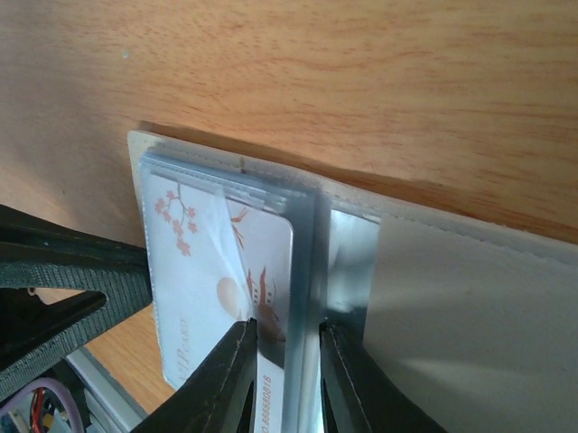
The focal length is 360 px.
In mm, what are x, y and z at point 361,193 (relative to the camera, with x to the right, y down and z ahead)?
(17, -5, 79)

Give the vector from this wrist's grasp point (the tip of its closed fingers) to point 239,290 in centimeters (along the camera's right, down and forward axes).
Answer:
(-1.3, -1.3, 0.1)

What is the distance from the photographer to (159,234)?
0.110 meters

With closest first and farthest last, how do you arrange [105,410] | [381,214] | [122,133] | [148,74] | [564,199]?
[564,199]
[381,214]
[148,74]
[122,133]
[105,410]

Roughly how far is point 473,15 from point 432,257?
0.044 meters

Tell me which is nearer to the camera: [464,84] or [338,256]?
[464,84]

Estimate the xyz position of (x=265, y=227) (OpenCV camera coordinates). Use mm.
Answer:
(-5, 3, 86)

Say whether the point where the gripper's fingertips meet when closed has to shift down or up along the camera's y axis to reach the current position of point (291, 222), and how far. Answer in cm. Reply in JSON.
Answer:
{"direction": "up", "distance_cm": 3.2}

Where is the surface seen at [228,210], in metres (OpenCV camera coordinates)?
(-0.015, -0.001, 0.090)

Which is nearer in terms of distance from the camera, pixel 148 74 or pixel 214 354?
pixel 214 354

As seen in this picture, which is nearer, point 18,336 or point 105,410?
point 18,336

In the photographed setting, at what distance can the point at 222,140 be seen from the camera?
10.4 centimetres

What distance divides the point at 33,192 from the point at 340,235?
0.787 feet

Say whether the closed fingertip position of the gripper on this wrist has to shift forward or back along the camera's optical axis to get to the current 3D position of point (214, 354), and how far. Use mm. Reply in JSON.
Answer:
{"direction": "back", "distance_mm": 22}

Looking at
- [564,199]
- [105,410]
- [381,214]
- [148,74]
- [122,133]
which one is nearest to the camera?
[564,199]

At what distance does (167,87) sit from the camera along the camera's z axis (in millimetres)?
114

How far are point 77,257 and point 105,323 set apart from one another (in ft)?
0.087

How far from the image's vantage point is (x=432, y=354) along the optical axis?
0.078m

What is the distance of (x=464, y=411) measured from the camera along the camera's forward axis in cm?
7.8

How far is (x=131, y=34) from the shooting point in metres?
0.119

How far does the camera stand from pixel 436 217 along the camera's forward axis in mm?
71

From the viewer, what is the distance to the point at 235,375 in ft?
0.231

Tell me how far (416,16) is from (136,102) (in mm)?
101

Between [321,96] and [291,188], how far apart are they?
23 mm

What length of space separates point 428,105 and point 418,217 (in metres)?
0.022

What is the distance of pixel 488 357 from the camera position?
0.071 meters

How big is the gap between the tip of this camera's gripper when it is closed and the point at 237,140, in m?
0.057
